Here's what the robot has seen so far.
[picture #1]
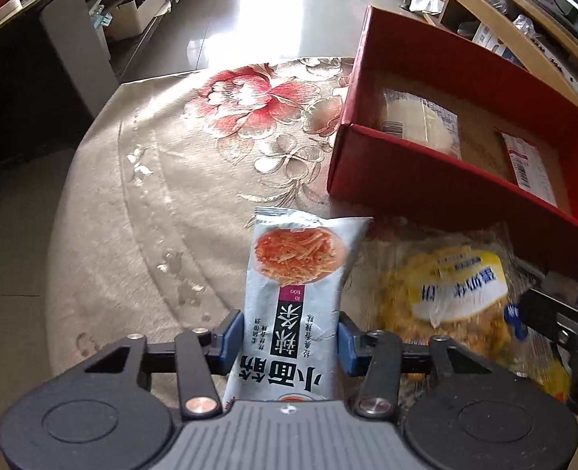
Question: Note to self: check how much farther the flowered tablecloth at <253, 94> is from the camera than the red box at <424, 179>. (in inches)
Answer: Roughly 3.3in

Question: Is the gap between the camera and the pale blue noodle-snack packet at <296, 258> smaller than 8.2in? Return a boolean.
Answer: True

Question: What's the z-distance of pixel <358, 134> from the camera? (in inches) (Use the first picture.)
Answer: Roughly 5.4in

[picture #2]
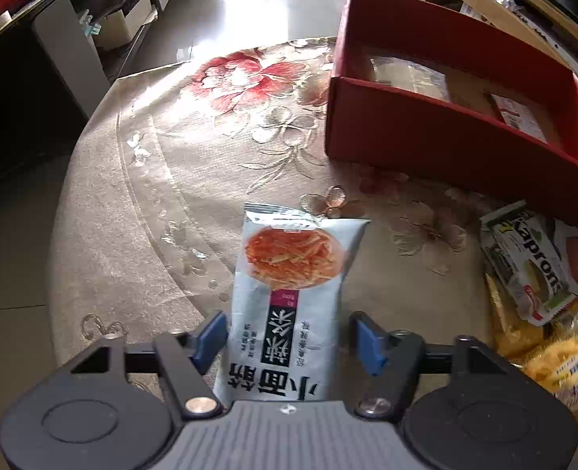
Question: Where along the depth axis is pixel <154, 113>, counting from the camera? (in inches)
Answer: Roughly 8.5in

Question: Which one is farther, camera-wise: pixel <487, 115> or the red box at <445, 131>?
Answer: Pixel <487, 115>

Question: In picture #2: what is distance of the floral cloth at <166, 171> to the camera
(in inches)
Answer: Roughly 7.6in

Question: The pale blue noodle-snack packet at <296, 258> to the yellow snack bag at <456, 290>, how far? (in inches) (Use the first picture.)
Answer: Roughly 3.2in

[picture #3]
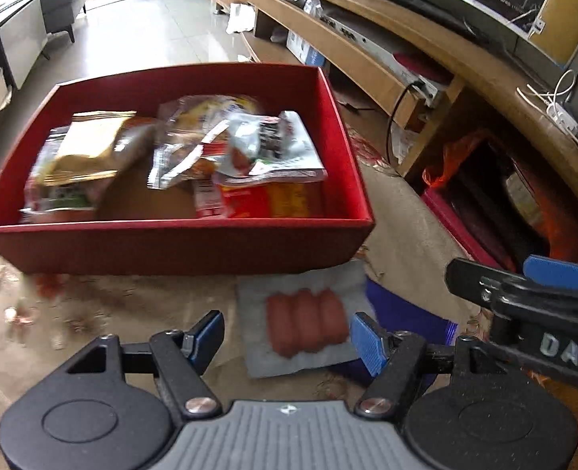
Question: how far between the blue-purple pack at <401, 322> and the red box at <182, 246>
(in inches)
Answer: Roughly 6.0in

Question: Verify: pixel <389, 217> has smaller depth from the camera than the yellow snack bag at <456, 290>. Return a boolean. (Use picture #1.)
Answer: False

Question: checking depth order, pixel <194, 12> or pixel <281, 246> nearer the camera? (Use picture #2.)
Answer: Pixel <281, 246>

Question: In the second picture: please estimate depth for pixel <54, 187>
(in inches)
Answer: Roughly 16.6in

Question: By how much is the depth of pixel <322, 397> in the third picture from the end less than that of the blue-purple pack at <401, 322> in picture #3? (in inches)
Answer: 3.0in

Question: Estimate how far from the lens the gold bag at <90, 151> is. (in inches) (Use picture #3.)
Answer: Roughly 5.9in

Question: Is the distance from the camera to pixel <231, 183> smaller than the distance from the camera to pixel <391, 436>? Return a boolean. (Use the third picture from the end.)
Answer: False

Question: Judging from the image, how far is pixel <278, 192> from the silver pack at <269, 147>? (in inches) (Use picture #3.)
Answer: Roughly 1.2in

